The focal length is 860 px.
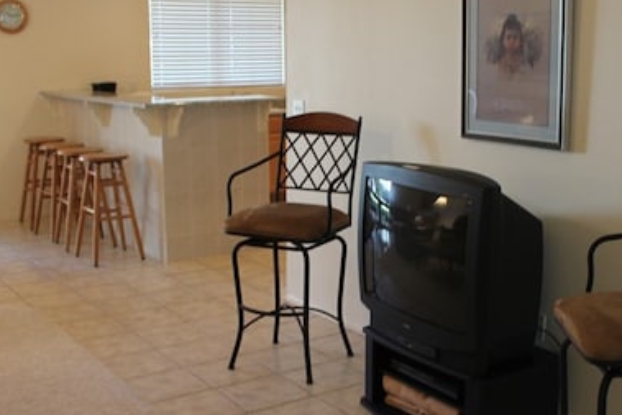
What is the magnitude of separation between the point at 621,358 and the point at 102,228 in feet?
16.1

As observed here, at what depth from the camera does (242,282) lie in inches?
210

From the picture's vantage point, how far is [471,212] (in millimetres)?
2786

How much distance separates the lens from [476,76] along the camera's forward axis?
11.2ft

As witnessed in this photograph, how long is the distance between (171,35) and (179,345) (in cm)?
448

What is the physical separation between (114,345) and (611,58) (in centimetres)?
265

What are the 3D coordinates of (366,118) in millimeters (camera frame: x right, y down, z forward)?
(265, -419, 4089)

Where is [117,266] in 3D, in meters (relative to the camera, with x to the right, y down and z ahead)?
(-1.27, 0.39, 5.75)

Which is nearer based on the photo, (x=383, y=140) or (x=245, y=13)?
(x=383, y=140)

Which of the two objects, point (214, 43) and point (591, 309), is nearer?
point (591, 309)

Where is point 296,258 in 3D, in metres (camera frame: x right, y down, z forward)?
(-0.08, 0.29, 4.90)

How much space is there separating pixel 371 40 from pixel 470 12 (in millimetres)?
697

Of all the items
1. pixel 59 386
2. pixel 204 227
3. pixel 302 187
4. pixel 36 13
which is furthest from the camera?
pixel 36 13

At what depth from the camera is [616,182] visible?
9.60ft

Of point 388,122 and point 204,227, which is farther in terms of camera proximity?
point 204,227

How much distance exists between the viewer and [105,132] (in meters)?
6.52

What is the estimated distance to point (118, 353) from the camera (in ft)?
13.4

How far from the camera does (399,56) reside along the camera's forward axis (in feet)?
12.6

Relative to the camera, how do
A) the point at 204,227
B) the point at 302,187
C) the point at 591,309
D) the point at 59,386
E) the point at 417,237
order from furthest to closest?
1. the point at 204,227
2. the point at 302,187
3. the point at 59,386
4. the point at 417,237
5. the point at 591,309

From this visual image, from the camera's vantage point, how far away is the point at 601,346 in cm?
226

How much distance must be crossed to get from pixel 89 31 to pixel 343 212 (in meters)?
4.30

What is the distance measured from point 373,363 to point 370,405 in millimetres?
178

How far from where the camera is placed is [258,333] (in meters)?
4.33
